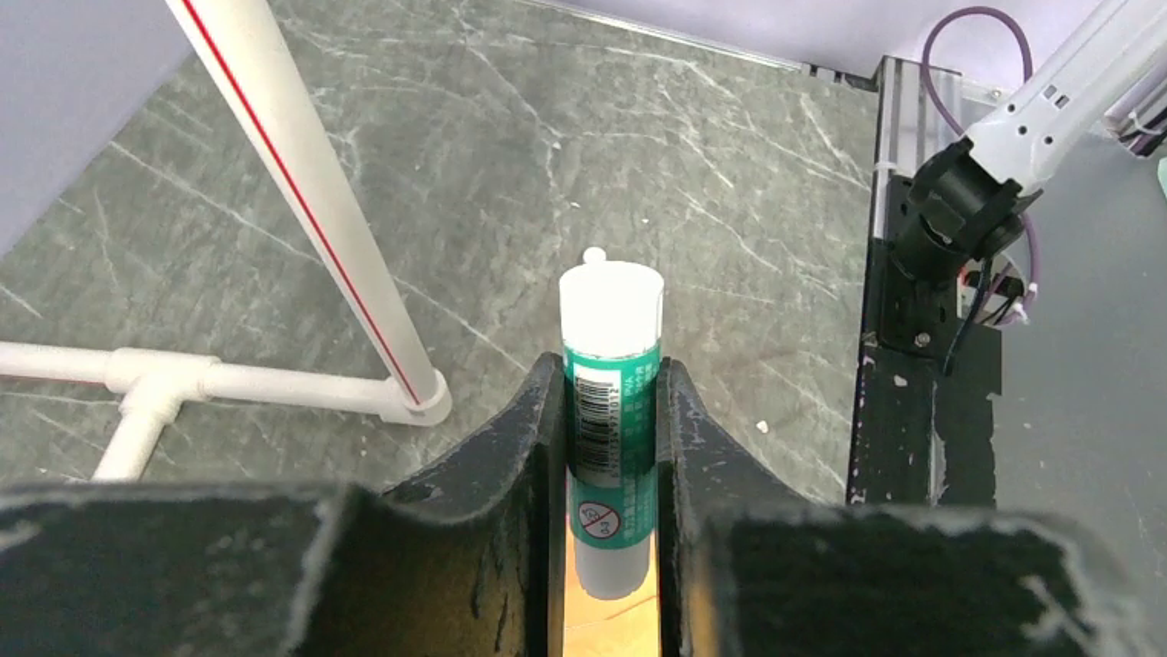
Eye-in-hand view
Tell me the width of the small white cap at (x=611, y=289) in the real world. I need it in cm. I'd put it at 1.9 cm.
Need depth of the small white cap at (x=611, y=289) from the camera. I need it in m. Looks like 0.120 m.
